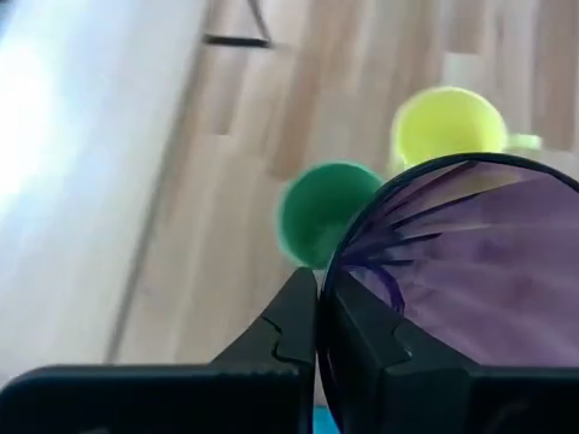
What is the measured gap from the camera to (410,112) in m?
0.327

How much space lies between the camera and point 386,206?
0.415 ft

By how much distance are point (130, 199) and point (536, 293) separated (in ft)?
1.188

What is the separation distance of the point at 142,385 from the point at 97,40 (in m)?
0.445

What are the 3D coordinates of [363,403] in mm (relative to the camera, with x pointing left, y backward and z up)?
(-13, -69, -33)

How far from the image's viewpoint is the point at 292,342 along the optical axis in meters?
0.065

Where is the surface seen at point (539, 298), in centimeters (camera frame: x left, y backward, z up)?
(-8.4, -12.9, -2.7)

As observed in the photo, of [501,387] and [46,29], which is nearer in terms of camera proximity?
[501,387]

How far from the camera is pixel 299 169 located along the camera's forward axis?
16.71 inches

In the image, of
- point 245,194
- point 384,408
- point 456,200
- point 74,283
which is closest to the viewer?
point 384,408

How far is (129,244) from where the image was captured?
0.386 m

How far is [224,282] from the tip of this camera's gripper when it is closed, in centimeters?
30.9

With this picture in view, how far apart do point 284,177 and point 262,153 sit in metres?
0.039

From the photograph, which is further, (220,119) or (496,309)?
(220,119)

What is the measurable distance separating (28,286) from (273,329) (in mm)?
332

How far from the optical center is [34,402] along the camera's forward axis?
0.112 ft

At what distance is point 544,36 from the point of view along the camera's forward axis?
0.419m

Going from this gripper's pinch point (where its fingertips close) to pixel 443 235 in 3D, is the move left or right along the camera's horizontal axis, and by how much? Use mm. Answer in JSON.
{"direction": "right", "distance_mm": 42}

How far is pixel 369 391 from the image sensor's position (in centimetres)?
6.5

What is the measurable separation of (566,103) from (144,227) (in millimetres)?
455

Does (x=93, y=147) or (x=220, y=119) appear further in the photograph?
(x=220, y=119)

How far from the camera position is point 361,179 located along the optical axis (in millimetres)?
296

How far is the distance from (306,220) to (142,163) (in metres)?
0.193

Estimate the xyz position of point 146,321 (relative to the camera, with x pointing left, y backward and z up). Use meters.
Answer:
(0.150, -0.408, -0.109)

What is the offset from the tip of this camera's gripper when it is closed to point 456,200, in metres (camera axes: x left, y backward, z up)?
(-0.045, -0.020, 0.025)

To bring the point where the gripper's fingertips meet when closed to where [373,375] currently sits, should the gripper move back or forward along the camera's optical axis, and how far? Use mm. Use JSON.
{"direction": "back", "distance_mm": 46}

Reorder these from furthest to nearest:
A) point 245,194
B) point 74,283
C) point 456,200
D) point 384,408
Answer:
point 245,194 → point 74,283 → point 456,200 → point 384,408
